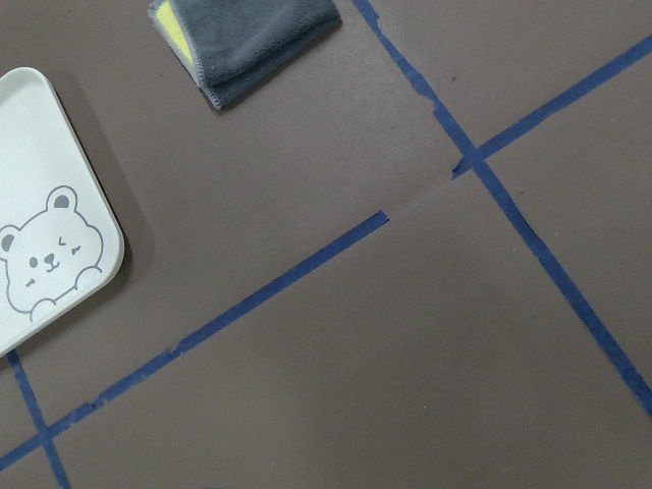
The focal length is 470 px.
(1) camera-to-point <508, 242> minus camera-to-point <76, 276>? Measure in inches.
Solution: Roughly -2.9 inches
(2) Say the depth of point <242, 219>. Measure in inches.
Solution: Roughly 14.3 inches
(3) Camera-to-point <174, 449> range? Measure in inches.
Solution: Roughly 13.8 inches
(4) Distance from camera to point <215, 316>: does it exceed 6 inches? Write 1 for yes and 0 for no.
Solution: 1
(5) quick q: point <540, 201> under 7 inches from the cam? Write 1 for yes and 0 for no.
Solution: 0
